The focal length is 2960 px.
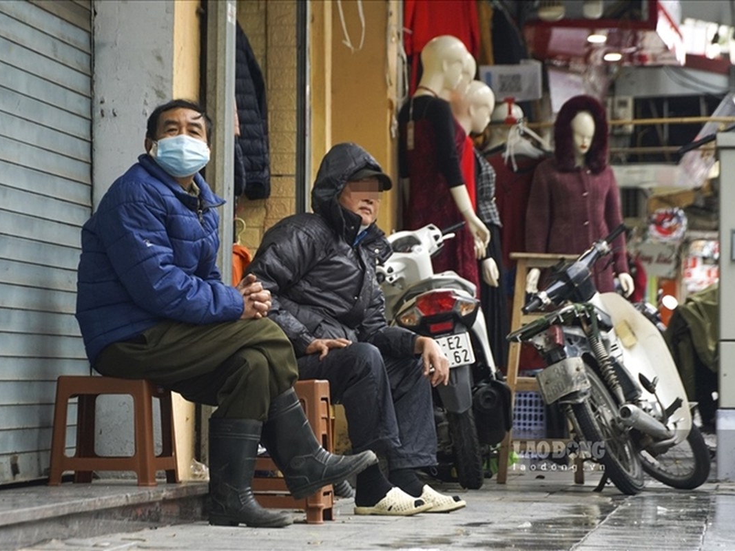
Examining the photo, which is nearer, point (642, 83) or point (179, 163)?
point (179, 163)

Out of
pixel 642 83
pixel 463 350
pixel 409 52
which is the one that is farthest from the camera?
pixel 642 83

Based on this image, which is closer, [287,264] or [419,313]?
[287,264]

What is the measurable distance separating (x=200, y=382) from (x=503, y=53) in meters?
16.2

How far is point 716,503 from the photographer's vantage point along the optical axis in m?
14.2

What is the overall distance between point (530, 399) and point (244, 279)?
866 cm

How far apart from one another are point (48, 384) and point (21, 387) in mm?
472

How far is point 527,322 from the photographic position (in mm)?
17553

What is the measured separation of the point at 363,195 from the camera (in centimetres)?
1298

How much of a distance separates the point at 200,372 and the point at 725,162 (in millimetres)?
7069

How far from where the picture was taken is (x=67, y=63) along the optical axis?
12.4 m

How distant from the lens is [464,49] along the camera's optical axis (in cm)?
2060

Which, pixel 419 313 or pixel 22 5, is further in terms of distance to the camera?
pixel 419 313

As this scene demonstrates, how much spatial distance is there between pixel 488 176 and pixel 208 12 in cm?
766

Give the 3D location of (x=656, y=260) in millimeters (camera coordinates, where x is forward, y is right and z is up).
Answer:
(47371, 4618, 248)

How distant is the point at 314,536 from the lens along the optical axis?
10.3m

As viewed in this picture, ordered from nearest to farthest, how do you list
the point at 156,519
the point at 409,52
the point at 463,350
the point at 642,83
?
1. the point at 156,519
2. the point at 463,350
3. the point at 409,52
4. the point at 642,83

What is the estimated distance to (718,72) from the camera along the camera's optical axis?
33.4 meters

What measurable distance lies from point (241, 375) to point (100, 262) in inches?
26.4

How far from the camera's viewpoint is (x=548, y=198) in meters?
22.2

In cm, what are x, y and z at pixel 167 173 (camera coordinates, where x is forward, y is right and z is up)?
(1108, -75, 38)

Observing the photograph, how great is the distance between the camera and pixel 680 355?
2150 centimetres

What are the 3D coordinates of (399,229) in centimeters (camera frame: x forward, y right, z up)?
(2152, 24, 34)
